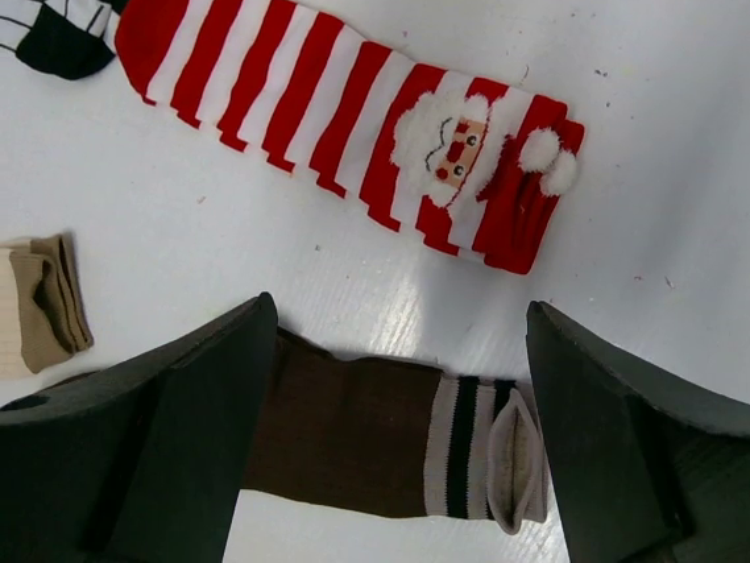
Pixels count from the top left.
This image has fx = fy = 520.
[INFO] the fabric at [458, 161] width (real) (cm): 7.7
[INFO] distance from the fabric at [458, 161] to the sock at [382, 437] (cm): 14.4
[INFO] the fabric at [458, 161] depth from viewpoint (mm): 256
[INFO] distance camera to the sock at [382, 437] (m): 0.262
